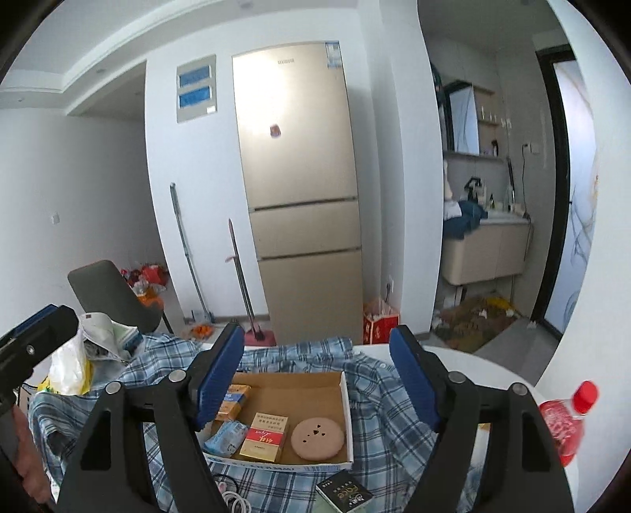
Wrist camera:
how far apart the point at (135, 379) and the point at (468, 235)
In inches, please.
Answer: 61.7
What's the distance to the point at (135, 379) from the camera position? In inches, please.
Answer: 15.1
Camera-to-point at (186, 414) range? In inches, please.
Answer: 2.3
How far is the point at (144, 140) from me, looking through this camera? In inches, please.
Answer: 102.9
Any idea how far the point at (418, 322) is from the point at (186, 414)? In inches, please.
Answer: 63.2
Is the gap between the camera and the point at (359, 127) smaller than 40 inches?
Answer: No
